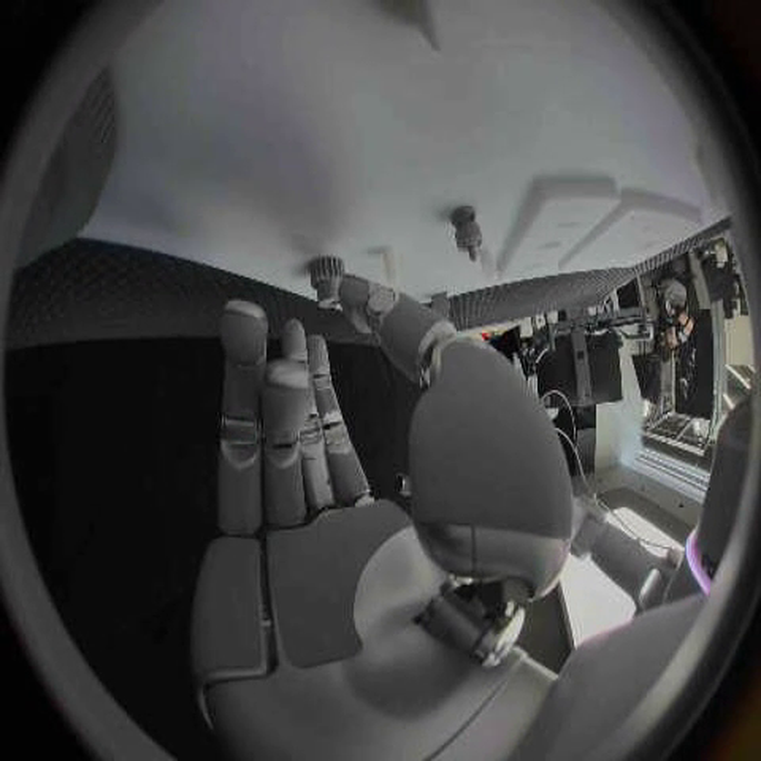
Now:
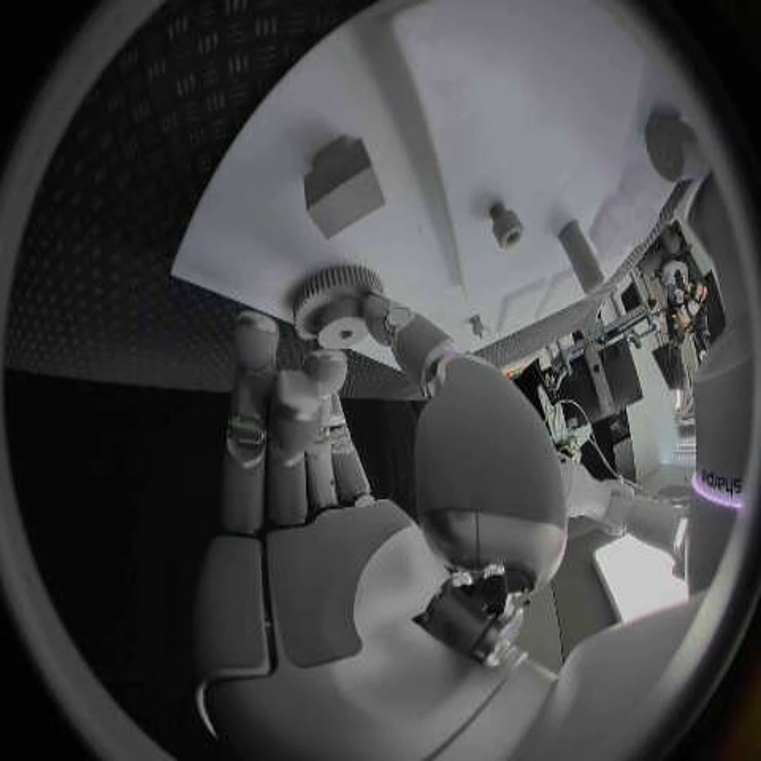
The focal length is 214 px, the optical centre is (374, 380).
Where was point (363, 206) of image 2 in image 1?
moved
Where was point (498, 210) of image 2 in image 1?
moved
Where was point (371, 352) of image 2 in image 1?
[233, 263]
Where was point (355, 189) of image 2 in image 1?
moved
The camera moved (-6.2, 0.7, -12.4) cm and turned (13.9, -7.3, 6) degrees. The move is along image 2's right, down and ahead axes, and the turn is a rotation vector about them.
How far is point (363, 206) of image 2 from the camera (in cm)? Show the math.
In image 1: it moved, so can't triangulate
Estimated depth ~ 5.5 cm
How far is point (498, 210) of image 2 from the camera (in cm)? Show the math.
In image 1: it moved, so can't triangulate
Estimated depth ~ 7.5 cm
